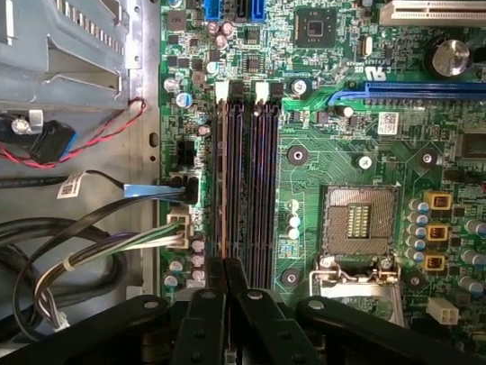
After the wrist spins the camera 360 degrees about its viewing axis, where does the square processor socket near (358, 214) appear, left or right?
right
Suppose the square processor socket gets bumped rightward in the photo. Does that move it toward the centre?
no
